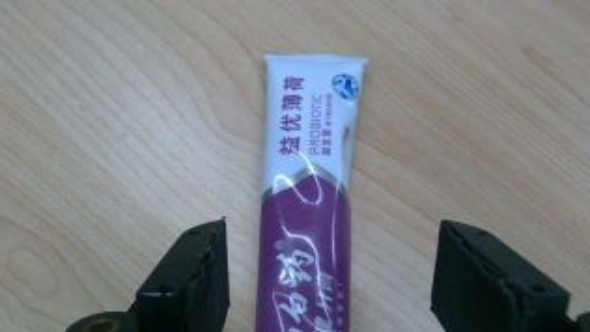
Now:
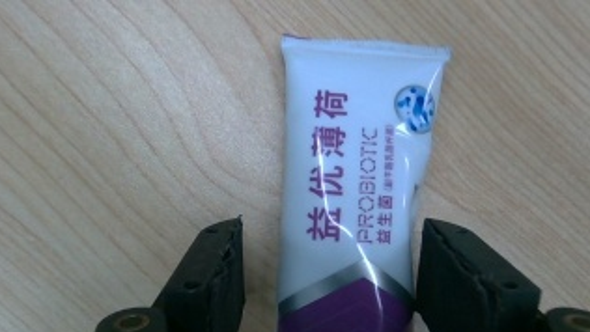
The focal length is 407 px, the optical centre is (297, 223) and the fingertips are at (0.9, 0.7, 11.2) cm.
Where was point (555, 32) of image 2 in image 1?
[438, 52]
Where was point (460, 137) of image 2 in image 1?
[380, 111]
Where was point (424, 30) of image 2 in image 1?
[354, 51]
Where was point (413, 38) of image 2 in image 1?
[346, 54]
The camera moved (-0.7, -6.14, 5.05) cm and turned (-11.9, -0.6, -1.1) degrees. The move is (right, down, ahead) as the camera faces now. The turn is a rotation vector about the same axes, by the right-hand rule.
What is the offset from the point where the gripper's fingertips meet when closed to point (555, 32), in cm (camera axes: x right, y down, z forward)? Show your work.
In image 1: (438, 52)
Lens distortion: small
Without the rotation = (438, 52) rotated by (11.9, 0.6, 1.1) degrees = (465, -56)
Disparity in x = 465 - 555 = -90 px
Pixels from centre = 465 - 297 = 168 px
Depth = (focal length * move right - pixels from centre * move ahead) / disparity = (407 * (-0.7) - 168 * 5.05) / (-90) = (-284.9 - 848.4) / (-90) = -1133.3 / (-90) = 12.6 cm
Right of the camera = (x - centre x) * depth / focal length = (555 - 297) * 12.6 / 407 = 8.0 cm
Down from the camera = (y - centre y) * depth / focal length = (32 - 223) * 12.6 / 407 = -5.9 cm
Offset = (right, down, depth) - fingertips = (8.0, -5.9, 12.6) - (0.9, 0.7, 11.2) = (7.1, -6.6, 1.4) cm
Would closing now pinch that exact spot? no
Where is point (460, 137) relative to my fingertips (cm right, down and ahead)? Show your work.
In image 1: (380, 111)
Lens distortion: small
Without the rotation = (380, 111) rotated by (11.9, 0.6, 1.1) degrees = (395, 15)
Disparity in y = 15 - 137 = -122 px
Pixels from centre = 15 - 223 = -208 px
Depth = (focal length * move down - pixels from centre * move ahead) / disparity = (407 * (-6.14) - (-208) * 5.05) / (-122) = (-2498.98 - (-1050.4)) / (-122) = -1448.58 / (-122) = 11.9 cm
Right of the camera = (x - centre x) * depth / focal length = (460 - 297) * 11.9 / 407 = 4.8 cm
Down from the camera = (y - centre y) * depth / focal length = (137 - 223) * 11.9 / 407 = -2.5 cm
Offset = (right, down, depth) - fingertips = (4.8, -2.5, 11.9) - (0.9, 0.7, 11.2) = (3.9, -3.2, 0.7) cm
Would closing now pinch that exact spot? no
